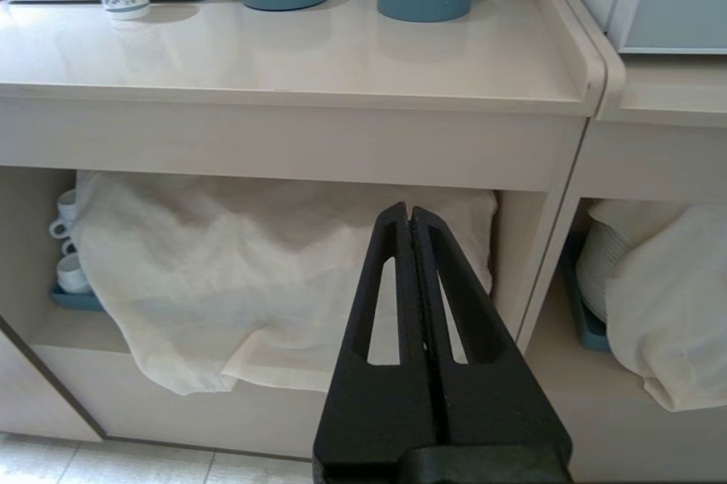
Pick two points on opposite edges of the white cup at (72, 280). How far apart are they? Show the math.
True size ≈ 7.3 cm
Endpoints: (63, 257), (78, 294)
Apparent size = √((78 - 63)² + (294 - 257)²) = 40 px
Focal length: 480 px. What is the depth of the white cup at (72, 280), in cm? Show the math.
Depth = focal length · true size / apparent size = 480 · 7.3 / 40 = 87.6 cm
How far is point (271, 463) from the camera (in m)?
1.055
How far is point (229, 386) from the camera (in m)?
0.801
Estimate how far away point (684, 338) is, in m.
0.720
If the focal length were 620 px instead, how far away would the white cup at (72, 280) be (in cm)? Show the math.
Depth = focal length · true size / apparent size = 620 · 7.3 / 40 = 113.2 cm
